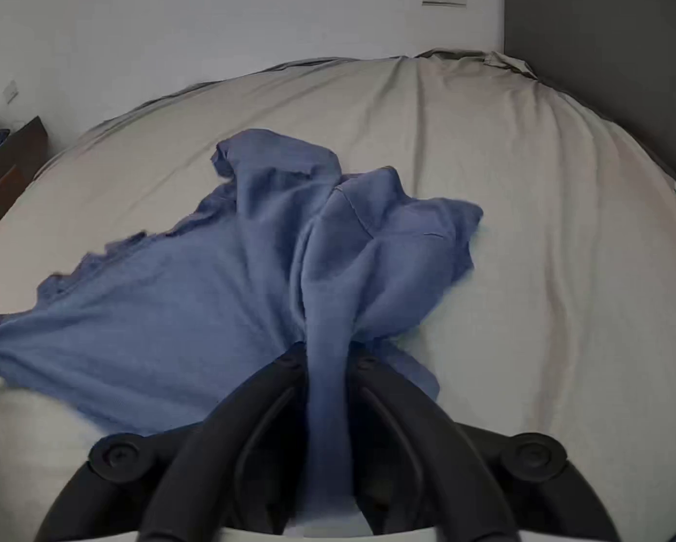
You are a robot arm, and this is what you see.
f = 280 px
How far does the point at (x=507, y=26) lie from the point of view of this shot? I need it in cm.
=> 60 cm.
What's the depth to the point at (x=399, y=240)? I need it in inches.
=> 7 in.
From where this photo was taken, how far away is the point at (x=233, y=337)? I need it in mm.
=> 181 mm.
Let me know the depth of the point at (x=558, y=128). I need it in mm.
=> 345 mm.
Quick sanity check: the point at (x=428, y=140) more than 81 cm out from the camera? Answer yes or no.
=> No.
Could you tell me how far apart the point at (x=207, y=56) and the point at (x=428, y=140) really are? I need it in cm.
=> 95 cm.
